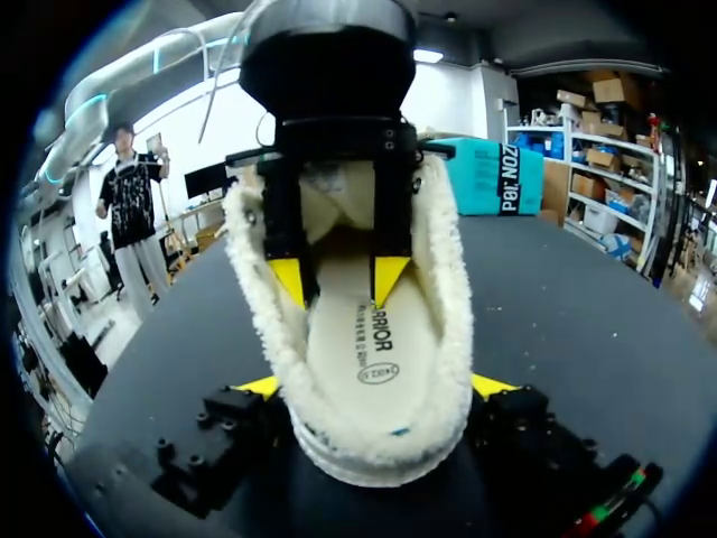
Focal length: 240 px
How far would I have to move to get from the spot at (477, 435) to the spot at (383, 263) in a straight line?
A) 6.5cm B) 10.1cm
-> B) 10.1cm
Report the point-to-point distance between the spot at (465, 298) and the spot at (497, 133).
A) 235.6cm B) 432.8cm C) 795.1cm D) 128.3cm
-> B) 432.8cm
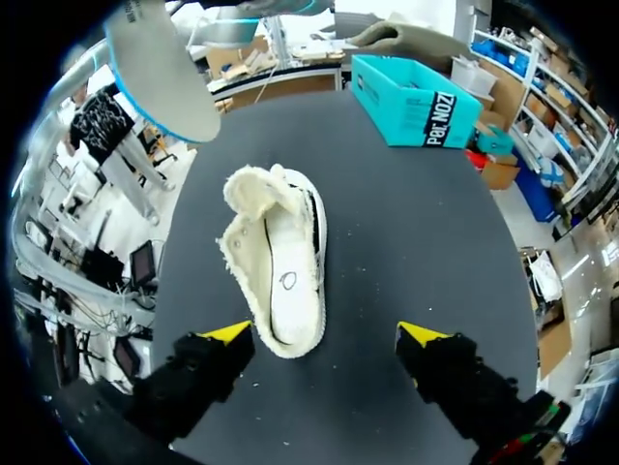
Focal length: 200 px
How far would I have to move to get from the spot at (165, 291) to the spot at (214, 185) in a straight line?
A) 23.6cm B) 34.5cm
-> A) 23.6cm
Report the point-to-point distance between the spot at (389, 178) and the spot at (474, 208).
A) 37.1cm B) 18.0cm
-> B) 18.0cm
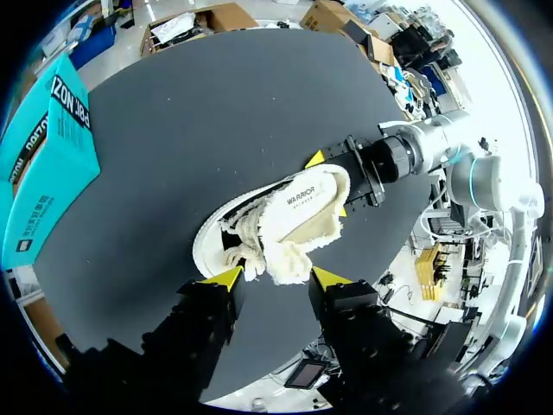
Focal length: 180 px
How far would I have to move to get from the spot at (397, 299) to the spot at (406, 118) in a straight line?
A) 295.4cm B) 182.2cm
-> B) 182.2cm
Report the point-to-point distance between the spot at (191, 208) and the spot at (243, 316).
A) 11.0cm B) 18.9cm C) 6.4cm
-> B) 18.9cm
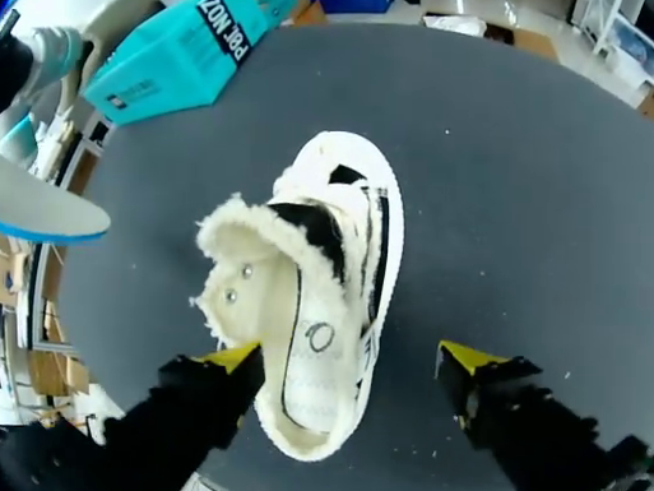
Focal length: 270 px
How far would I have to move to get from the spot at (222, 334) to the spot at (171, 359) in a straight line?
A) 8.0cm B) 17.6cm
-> B) 17.6cm
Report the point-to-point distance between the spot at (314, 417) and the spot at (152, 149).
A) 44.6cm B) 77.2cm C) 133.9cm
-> A) 44.6cm
